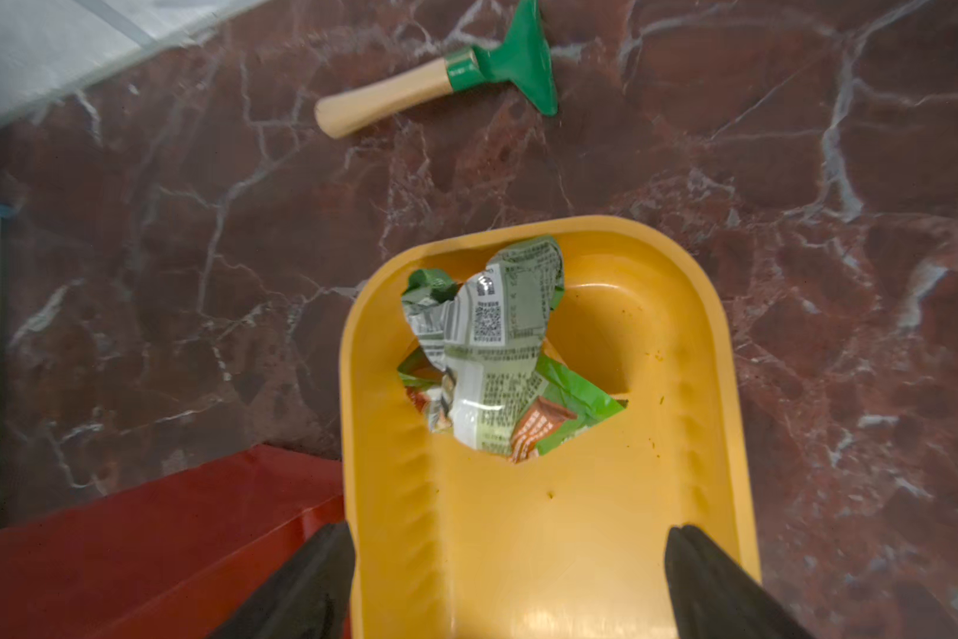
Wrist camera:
**Question:** Tell me the distance from the camera to the yellow tub at (566,570). Answer in mm.
**Answer:** 208 millimeters.

**Question:** teleop check: sideways distance from claw to the yellow tub at (566,570), in mm?
**Answer:** Right: 30 millimeters.

